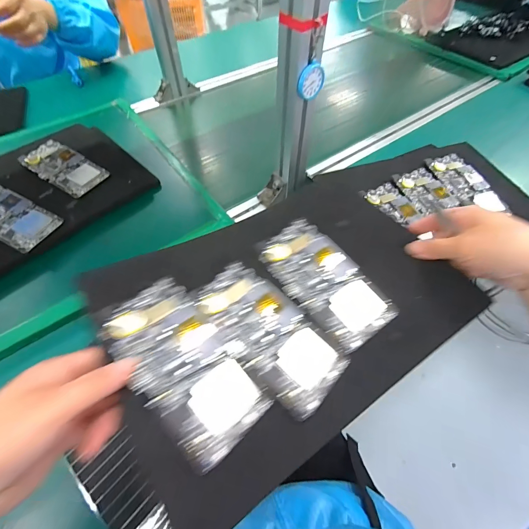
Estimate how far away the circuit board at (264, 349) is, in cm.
27.2
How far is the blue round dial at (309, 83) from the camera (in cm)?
36.1
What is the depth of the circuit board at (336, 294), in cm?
31.4
